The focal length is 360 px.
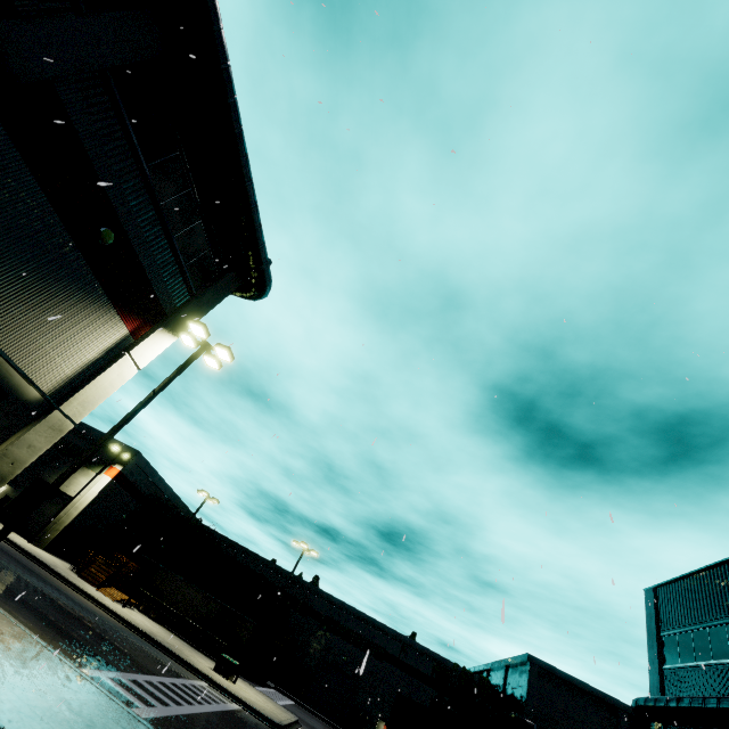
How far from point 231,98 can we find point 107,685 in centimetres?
1951

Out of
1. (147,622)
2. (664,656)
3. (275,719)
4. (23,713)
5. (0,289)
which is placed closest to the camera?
(23,713)

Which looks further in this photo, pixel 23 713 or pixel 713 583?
pixel 713 583

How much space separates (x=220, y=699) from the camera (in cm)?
2002

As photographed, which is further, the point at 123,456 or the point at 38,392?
the point at 123,456

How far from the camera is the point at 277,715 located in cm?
2380

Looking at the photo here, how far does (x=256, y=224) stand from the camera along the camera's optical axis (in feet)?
47.3

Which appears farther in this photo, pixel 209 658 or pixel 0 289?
pixel 209 658

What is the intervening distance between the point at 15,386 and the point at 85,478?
35532 mm

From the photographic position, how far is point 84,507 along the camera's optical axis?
116ft

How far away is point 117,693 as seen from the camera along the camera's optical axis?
1201 centimetres

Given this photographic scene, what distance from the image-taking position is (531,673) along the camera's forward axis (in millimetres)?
44594

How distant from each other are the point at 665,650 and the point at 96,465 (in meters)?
48.8

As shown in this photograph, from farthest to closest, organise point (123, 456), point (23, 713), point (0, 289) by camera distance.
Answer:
point (123, 456) > point (0, 289) > point (23, 713)

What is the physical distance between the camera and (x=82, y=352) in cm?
1104

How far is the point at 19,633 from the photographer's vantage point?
426 inches

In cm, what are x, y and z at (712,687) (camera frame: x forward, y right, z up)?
(1644, 1569, -1456)

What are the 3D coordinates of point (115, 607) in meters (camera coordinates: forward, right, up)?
(26.50, -18.09, -17.68)

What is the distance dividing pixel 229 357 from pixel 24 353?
5.93 meters

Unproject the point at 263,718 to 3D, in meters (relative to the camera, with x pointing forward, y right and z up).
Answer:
(21.27, -5.88, -20.63)

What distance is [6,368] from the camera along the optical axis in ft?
30.7

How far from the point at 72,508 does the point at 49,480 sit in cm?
495

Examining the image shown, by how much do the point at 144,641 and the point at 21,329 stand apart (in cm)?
2307
